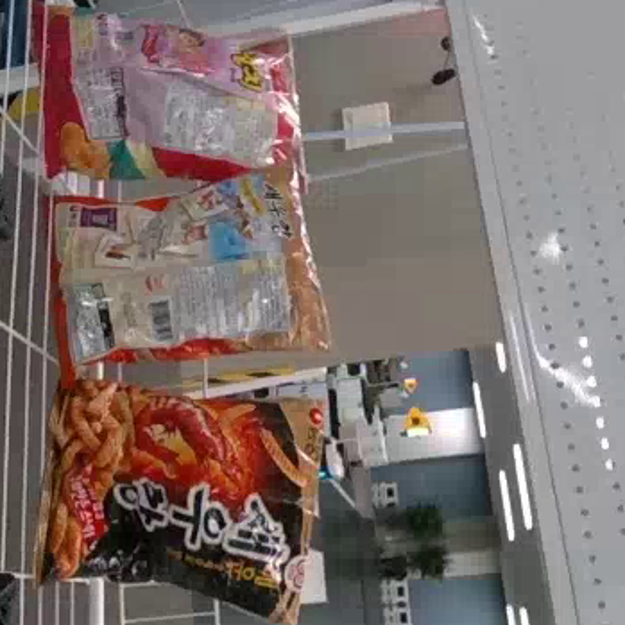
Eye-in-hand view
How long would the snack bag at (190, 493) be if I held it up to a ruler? 19.0 cm
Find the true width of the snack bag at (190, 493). 13.2 cm
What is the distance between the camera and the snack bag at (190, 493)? 49.7 cm
